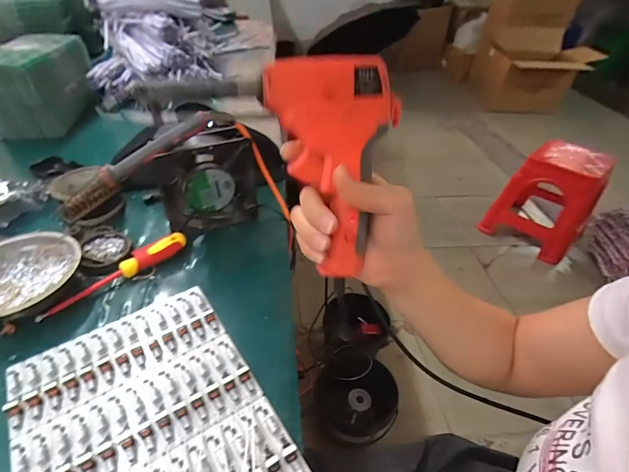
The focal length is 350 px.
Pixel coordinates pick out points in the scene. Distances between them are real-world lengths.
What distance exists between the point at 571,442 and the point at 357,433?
2.535 feet

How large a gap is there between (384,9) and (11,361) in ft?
5.815

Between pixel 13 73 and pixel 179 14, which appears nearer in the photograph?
pixel 13 73

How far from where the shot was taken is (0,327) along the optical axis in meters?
0.324

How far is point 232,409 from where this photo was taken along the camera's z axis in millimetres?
288

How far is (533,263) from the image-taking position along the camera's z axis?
58.48 inches

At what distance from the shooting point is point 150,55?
0.979 metres

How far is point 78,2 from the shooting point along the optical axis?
0.985 metres

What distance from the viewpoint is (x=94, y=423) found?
26.5cm

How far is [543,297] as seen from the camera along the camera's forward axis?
57.66 inches

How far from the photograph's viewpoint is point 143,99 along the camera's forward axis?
0.228 metres

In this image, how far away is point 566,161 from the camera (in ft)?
4.280

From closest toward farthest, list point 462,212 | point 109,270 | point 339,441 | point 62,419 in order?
point 62,419 → point 109,270 → point 339,441 → point 462,212

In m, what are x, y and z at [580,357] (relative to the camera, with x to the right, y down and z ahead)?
(0.239, 0.113, 0.348)

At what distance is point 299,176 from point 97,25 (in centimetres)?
114.2

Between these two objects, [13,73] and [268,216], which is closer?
[268,216]

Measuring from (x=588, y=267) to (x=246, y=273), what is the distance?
1573mm

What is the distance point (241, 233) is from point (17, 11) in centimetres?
116.9

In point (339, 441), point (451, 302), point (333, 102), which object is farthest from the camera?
point (339, 441)

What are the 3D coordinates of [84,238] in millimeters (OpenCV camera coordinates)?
(-301, 3, 431)

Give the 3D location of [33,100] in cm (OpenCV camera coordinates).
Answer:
(-54.9, -26.2, 64.7)

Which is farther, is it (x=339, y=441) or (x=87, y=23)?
(x=87, y=23)

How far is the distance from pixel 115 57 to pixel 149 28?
132 millimetres
